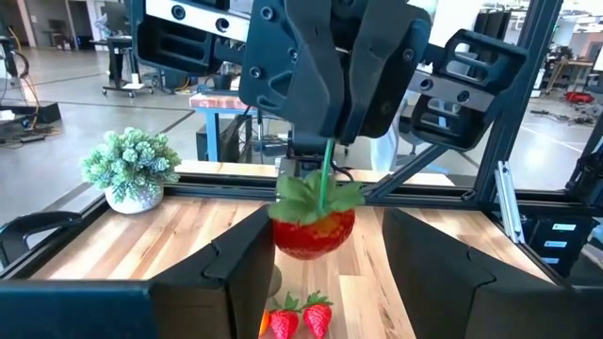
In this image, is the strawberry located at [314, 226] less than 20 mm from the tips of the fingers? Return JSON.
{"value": true}

